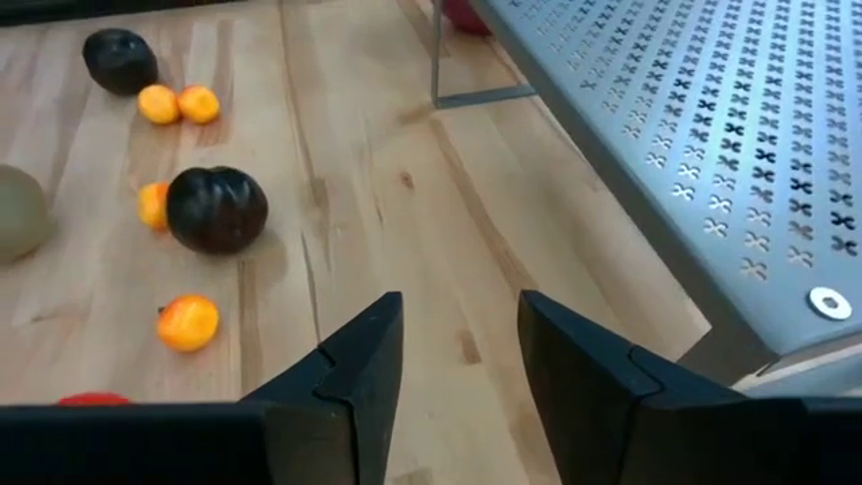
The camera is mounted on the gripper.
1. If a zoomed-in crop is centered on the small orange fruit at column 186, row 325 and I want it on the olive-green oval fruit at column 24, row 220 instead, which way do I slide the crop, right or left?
left
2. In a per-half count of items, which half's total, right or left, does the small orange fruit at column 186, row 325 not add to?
right
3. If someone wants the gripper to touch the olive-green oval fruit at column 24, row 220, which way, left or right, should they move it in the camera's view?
left
